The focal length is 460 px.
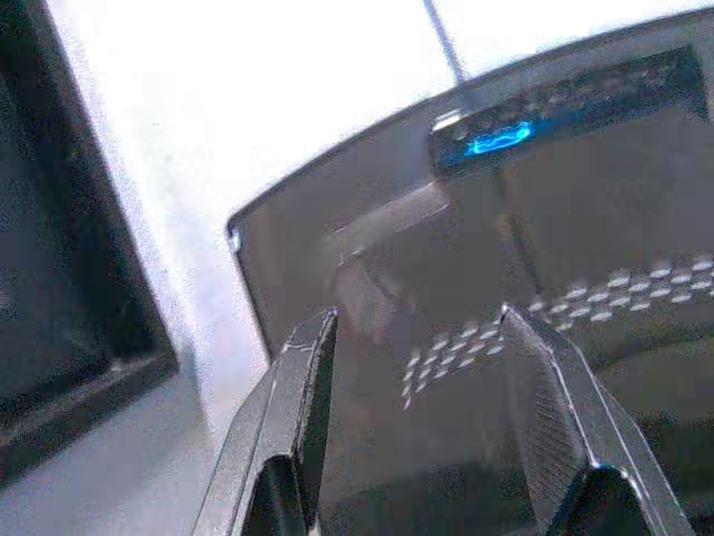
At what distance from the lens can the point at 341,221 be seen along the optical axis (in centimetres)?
30.4

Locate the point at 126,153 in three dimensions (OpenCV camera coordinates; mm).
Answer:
(-231, -113, 449)

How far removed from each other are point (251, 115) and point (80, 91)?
0.592 ft

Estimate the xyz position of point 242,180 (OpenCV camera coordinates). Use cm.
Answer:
(-11.3, -8.4, 43.9)

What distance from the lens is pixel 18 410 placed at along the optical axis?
32.0 cm

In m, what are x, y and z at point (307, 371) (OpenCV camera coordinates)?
(-0.010, 0.019, 0.083)

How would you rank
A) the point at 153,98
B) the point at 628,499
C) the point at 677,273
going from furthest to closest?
the point at 153,98 → the point at 677,273 → the point at 628,499

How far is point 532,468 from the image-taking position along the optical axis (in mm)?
84

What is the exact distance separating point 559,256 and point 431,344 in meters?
0.099

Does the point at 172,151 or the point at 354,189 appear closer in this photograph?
the point at 354,189

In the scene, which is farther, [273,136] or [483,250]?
[273,136]

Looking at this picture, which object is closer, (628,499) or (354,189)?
(628,499)

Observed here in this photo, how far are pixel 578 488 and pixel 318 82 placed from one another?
40.8cm

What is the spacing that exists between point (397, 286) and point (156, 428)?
0.275m

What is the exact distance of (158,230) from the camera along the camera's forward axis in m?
0.464

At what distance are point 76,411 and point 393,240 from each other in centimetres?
26.8

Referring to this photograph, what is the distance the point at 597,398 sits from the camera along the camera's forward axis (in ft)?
0.247

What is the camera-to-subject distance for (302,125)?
0.422 meters

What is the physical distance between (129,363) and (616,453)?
441 millimetres

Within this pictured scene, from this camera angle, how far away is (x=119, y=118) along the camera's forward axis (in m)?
0.448

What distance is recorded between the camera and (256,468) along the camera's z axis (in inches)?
2.63

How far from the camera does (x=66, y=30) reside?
457mm

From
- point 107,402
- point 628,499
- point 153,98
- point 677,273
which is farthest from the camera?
point 153,98
